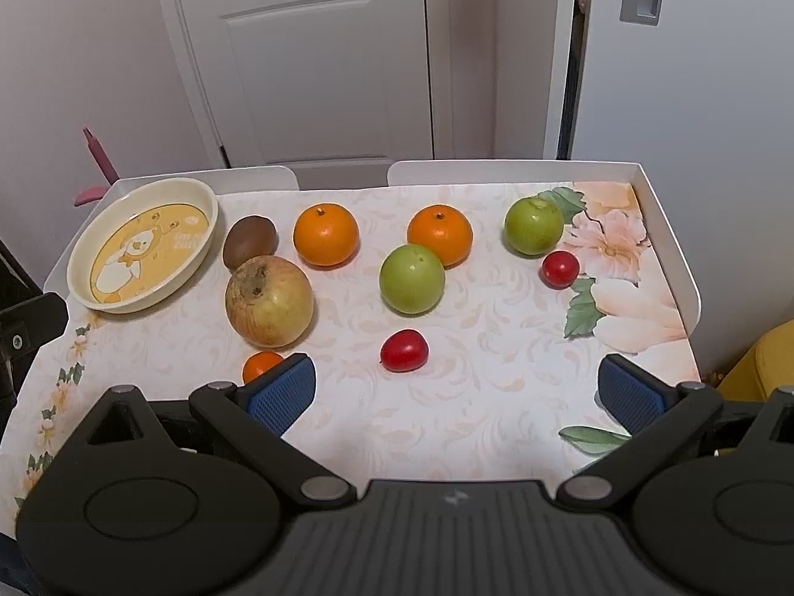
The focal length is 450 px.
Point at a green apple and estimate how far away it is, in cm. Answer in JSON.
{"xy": [413, 274], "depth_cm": 34.9}
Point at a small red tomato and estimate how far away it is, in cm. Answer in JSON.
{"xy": [406, 350], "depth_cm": 32.6}
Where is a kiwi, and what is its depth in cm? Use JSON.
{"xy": [253, 236], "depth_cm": 40.3}
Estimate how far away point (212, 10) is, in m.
1.078
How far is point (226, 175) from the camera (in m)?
0.473
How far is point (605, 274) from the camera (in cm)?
40.2
